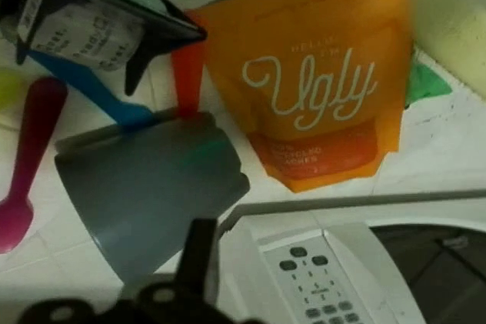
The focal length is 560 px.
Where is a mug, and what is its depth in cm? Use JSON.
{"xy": [146, 192], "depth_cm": 32.4}
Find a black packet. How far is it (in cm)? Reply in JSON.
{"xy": [88, 18], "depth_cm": 24.4}
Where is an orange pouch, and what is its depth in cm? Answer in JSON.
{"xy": [316, 72], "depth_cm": 37.3}
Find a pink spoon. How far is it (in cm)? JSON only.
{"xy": [23, 168], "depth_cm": 35.0}
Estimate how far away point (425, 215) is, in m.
0.616
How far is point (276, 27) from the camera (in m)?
0.343
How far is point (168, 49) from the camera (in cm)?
24.9
